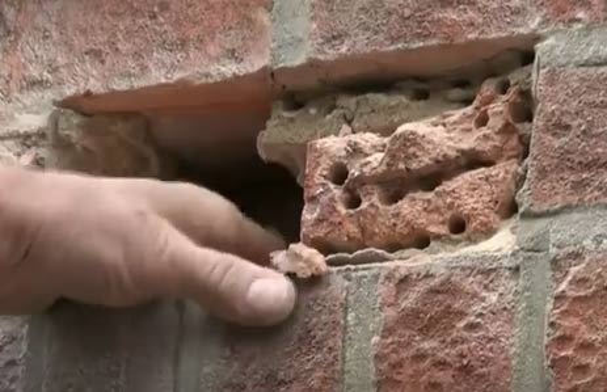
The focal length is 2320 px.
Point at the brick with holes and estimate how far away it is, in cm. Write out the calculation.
Location: (420, 177)
Endpoints: (302, 222), (527, 135)
Span in the image = sqrt((527 - 302)**2 + (222 - 135)**2) = 241 px
Real span ~ 11.2 cm
Distance from the camera = focal length * real span / span in the image = 2320 * 11.2 / 241 = 107.8 cm
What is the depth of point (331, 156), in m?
1.096
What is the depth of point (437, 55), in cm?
108.6
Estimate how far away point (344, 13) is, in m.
1.108
